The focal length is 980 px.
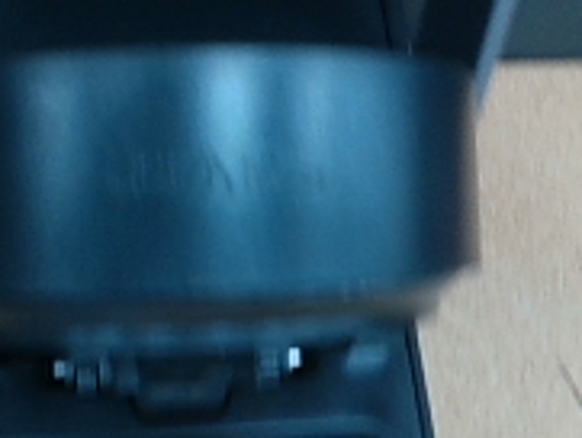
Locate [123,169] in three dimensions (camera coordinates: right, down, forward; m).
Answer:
(-0.023, -0.007, 0.134)

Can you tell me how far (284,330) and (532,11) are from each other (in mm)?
474

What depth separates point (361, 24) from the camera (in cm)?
24.5

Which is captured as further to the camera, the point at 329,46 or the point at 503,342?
the point at 503,342

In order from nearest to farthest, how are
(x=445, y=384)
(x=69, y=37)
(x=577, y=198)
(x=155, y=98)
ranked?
(x=155, y=98) < (x=69, y=37) < (x=445, y=384) < (x=577, y=198)

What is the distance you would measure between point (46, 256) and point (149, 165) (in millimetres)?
19

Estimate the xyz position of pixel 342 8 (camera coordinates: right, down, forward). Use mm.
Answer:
(13, -53, 247)

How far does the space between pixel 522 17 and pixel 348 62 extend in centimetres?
47.3

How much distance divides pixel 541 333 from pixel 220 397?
14.02 inches

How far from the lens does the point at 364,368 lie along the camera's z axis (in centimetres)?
24.1

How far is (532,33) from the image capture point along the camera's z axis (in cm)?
60.1

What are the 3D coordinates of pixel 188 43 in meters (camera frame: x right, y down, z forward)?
(-0.025, -0.043, 0.236)

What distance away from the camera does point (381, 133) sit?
14.4 cm

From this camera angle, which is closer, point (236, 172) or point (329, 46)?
point (236, 172)

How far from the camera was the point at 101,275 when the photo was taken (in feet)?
0.441

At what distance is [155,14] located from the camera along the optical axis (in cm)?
23.9

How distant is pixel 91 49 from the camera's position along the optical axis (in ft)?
0.760

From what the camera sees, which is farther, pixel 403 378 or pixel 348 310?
pixel 403 378

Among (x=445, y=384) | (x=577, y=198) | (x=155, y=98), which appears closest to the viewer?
(x=155, y=98)

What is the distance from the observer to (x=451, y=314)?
1.804 ft

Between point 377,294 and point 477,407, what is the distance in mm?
403

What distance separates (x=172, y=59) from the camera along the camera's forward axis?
132 millimetres
